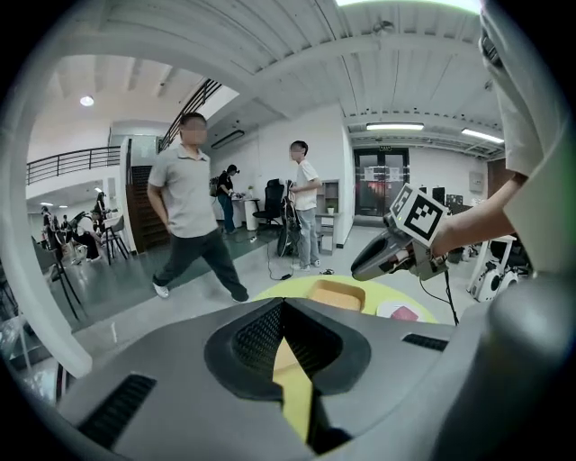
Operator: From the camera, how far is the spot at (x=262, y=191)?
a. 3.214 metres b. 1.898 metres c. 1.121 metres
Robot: a
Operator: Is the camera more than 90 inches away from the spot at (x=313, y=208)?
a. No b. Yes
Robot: a
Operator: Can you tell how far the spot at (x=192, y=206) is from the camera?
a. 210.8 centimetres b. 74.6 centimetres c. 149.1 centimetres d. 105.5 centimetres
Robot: b
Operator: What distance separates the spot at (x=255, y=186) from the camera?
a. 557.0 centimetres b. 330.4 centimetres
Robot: b
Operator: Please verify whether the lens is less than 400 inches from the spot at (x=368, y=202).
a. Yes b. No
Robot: a
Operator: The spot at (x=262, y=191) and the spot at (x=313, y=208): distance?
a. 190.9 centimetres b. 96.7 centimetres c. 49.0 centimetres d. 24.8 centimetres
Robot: a
